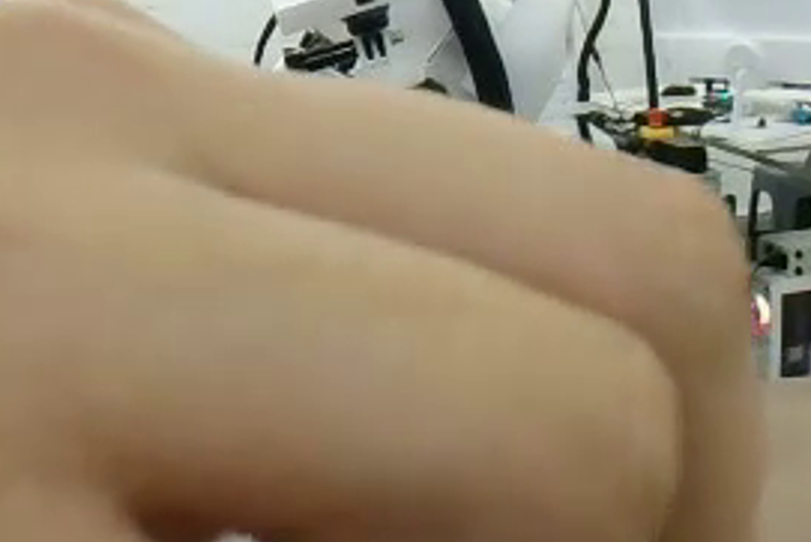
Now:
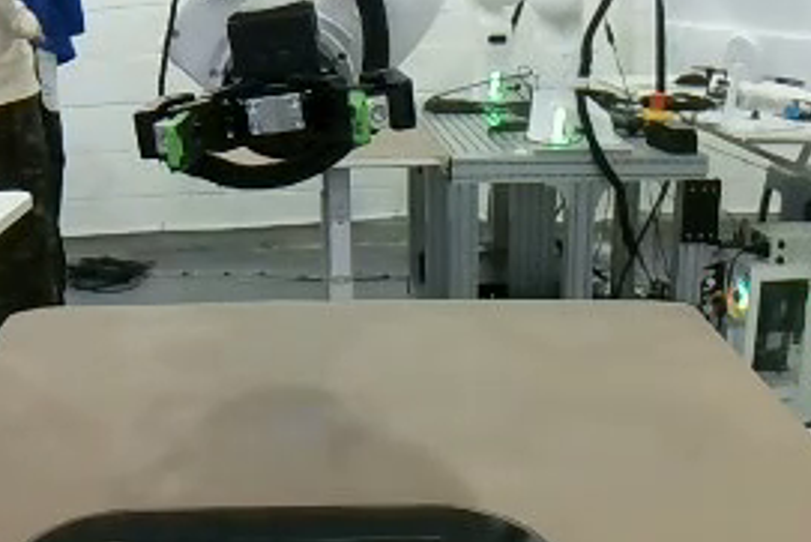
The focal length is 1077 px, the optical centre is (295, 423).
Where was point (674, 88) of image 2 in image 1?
[665, 101]
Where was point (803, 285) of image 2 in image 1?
out of view
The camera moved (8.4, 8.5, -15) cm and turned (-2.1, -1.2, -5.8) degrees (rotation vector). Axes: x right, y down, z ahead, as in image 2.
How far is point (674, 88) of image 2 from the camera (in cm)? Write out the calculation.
Same point in image 1: (665, 101)
Lens distortion: too large to triangulate
Depth ≈ 278.6 cm
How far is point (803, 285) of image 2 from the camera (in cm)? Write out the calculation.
Same point in image 1: out of view, so can't triangulate
Depth ≈ 267.3 cm
